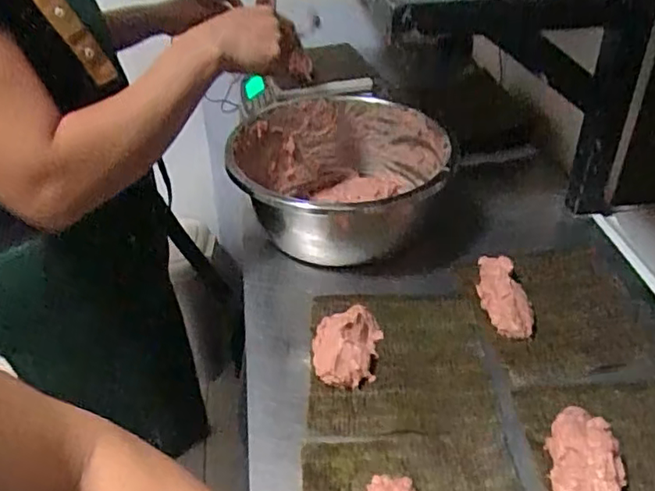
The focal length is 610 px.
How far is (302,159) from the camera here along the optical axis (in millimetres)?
950

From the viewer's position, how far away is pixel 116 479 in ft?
1.050

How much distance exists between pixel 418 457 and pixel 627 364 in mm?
253

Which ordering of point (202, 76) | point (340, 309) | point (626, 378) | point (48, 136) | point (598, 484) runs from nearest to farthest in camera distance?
1. point (598, 484)
2. point (48, 136)
3. point (626, 378)
4. point (340, 309)
5. point (202, 76)

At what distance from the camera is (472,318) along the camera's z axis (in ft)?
2.314

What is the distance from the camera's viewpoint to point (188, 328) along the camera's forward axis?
0.946m

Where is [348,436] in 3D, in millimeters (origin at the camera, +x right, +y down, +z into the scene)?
(20, 185, 585)

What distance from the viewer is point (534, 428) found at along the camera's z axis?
0.573 meters

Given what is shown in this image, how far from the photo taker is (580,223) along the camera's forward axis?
87.0 centimetres

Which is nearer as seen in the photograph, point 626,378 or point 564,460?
point 564,460

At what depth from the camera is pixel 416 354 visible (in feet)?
2.237

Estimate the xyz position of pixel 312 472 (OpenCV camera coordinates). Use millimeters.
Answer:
(-13, 207, 550)

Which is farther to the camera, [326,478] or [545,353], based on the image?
[545,353]

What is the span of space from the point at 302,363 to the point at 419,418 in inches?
5.63

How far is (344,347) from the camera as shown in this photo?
64.0 centimetres

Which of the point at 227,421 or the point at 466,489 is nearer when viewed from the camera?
the point at 466,489

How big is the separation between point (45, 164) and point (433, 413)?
44.2 centimetres

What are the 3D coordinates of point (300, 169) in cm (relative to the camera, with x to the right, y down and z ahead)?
(-4.3, -12.0, 95.9)

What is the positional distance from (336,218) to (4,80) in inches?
14.14

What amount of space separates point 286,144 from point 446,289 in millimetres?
364

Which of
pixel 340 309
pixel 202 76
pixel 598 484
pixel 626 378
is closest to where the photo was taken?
pixel 598 484

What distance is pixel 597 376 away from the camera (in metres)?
0.625

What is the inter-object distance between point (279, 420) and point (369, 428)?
9.3 cm
